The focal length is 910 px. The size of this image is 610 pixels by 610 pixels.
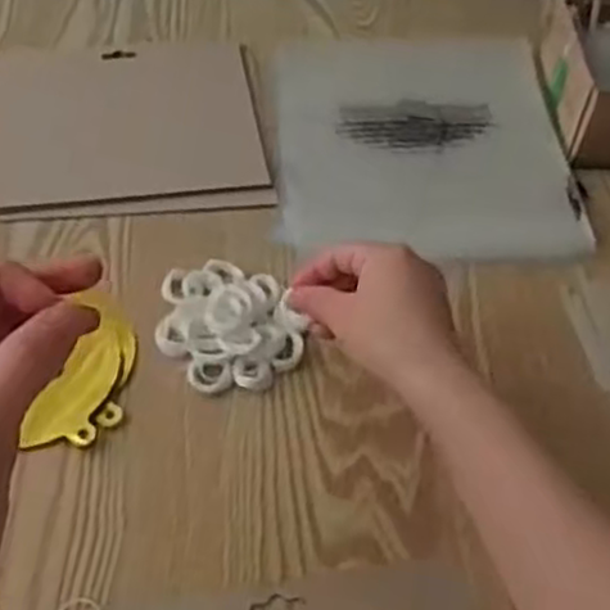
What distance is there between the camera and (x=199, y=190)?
2.124 ft

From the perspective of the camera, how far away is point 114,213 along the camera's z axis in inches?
24.75

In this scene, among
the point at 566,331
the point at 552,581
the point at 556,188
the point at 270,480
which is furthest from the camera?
the point at 556,188

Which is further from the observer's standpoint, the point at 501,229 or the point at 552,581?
the point at 501,229

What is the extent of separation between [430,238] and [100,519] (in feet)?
0.968

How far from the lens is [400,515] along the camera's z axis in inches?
19.97

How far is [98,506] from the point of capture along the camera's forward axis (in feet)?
1.620

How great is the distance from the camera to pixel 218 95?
2.288 ft

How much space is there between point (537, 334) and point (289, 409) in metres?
0.170

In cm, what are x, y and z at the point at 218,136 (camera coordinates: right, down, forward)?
(-6.4, -12.5, 67.4)

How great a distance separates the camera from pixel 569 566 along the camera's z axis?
1.290ft

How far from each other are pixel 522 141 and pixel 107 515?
40.5cm

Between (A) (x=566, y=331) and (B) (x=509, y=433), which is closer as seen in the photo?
(B) (x=509, y=433)

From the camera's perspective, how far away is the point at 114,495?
0.499m

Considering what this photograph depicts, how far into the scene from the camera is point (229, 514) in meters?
0.499

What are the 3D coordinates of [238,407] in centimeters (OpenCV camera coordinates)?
(-3.9, 6.0, 53.7)

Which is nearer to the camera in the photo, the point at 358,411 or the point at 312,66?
the point at 358,411

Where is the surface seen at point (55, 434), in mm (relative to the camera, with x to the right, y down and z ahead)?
(-140, 73, 508)

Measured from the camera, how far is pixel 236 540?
49.1cm

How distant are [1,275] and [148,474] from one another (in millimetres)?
234

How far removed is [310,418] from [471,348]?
0.117m

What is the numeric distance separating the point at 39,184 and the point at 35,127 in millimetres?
56

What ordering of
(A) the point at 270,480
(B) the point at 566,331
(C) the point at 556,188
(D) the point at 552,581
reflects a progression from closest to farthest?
(D) the point at 552,581
(A) the point at 270,480
(B) the point at 566,331
(C) the point at 556,188
